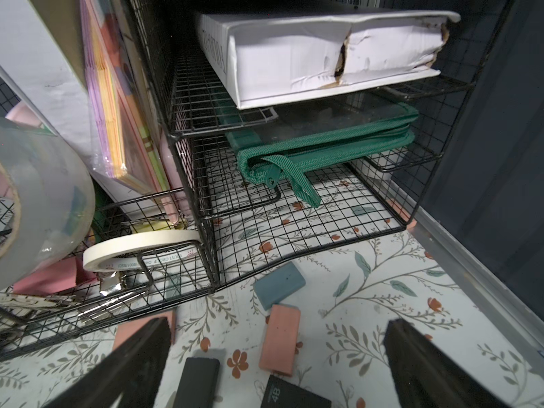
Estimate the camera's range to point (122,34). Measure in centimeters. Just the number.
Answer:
16.1
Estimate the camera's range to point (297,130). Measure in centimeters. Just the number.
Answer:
18.6
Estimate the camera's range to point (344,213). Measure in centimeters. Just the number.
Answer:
28.0
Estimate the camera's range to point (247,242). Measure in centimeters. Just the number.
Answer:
25.7
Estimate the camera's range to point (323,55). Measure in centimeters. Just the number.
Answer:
15.1
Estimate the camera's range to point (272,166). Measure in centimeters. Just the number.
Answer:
17.7
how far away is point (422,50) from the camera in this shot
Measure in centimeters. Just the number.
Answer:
16.7
